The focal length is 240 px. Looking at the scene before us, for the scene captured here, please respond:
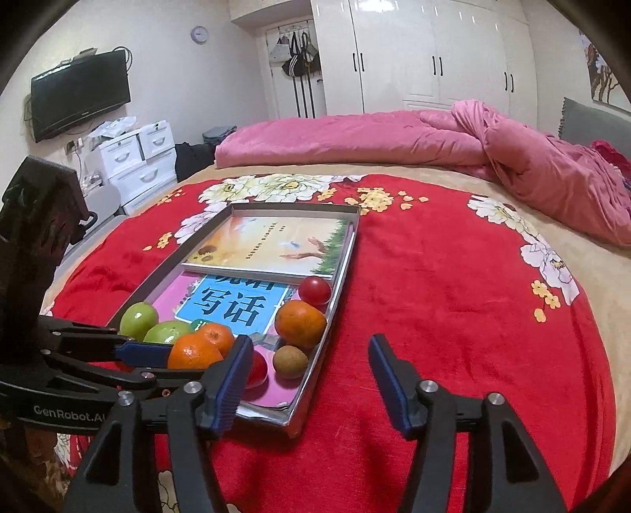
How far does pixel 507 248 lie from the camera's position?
0.244 meters

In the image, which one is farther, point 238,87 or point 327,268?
point 238,87

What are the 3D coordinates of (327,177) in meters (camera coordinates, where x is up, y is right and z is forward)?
(0.214, 0.030, 0.497)

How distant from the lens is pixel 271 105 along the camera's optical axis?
2.783 meters

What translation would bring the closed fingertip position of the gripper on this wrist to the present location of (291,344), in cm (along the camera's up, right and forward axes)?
(-1.6, -1.8, 5.2)

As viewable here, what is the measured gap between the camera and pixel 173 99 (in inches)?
55.93

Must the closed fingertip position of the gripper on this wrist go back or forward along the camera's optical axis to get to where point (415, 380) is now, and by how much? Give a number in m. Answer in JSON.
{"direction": "back", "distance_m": 0.052}

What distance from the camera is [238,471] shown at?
120 millimetres

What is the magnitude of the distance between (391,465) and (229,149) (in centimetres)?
92.5

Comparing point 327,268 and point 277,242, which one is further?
point 277,242

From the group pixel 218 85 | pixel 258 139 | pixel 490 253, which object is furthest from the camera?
pixel 218 85

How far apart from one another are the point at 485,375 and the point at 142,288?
361 mm

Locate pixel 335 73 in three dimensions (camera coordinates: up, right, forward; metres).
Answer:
(2.089, 0.225, 1.849)

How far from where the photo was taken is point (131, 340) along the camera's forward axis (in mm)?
133

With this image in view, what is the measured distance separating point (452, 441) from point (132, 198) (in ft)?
5.292

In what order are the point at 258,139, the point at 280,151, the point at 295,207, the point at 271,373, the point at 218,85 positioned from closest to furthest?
the point at 271,373, the point at 295,207, the point at 280,151, the point at 258,139, the point at 218,85

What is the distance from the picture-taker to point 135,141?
100.4cm

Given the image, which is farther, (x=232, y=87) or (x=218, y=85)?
(x=232, y=87)

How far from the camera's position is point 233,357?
9.6cm

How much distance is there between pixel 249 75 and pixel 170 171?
2.065 m

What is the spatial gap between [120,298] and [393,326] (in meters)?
0.372

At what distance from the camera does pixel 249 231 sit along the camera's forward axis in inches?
13.73

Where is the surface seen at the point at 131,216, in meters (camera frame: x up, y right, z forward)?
(0.172, -0.519, 0.532)

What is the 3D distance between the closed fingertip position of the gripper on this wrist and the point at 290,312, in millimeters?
56

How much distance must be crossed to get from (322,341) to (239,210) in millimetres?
311

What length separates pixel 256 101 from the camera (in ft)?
8.282

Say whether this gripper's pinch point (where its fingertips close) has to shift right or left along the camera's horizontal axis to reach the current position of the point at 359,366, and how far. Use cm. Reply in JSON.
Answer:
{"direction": "right", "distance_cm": 3.4}
